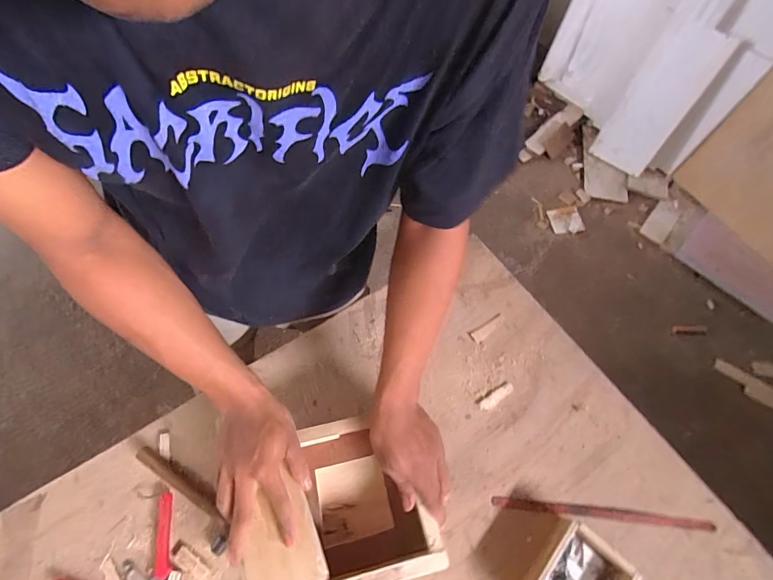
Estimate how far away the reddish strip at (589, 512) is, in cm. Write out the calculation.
Edges: (490, 500), (716, 525)
Actual size ≈ 31.7 cm
Apparent size = √((716 − 490)² + (525 − 500)²) = 227 px
Focal length ≈ 390 px
Distance = focal length × actual size ÷ apparent size = 390 × 31.7 ÷ 227 = 54.5 cm
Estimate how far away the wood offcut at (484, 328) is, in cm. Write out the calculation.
Edges: (471, 339), (503, 317)
Actual size ≈ 6.6 cm
Apparent size = √((503 − 471)² + (339 − 317)²) = 39 px
Distance = focal length × actual size ÷ apparent size = 390 × 6.6 ÷ 39 = 66.0 cm
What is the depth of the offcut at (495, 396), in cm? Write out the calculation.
Edges: (479, 409), (512, 384)
Actual size ≈ 6.5 cm
Apparent size = √((512 − 479)² + (409 − 384)²) = 41 px
Distance = focal length × actual size ÷ apparent size = 390 × 6.5 ÷ 41 = 61.8 cm
